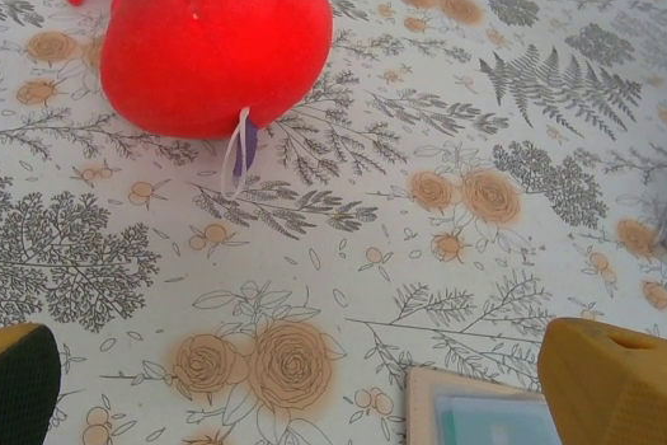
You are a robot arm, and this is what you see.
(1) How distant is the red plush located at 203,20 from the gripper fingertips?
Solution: ~172 mm
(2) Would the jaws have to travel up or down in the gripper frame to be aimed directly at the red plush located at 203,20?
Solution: up
